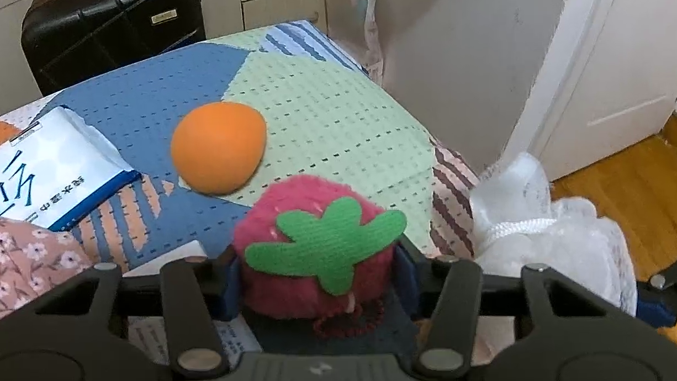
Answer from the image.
For the orange foam egg at column 218, row 146 to end up where the strawberry plush at column 313, row 245 is, the camera-frame move is 4.1 cm right, 3.0 cm down and 5.1 cm back.
Along the image's vertical axis, the strawberry plush is displaced from the glossy tissue pack in this direction: down.
To reach the strawberry plush, the glossy tissue pack would have to move horizontally in the image, toward the right.
